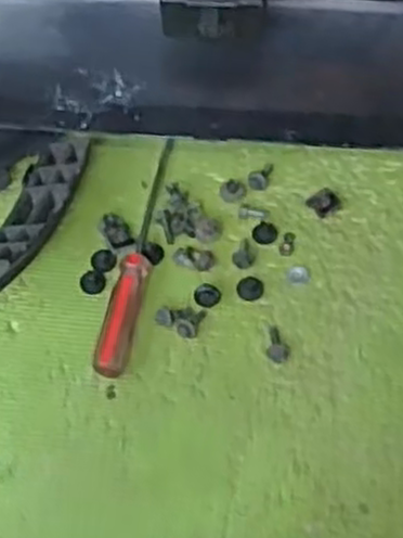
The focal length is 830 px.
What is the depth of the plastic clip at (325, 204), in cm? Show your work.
Edge pixels: (310, 209), (336, 193)
Actual size ≈ 2.3 cm
Apparent size = √((336 - 310)² + (209 - 193)²) = 31 px
Distance = focal length · actual size / apparent size = 830 · 2.3 / 31 = 61.6 cm
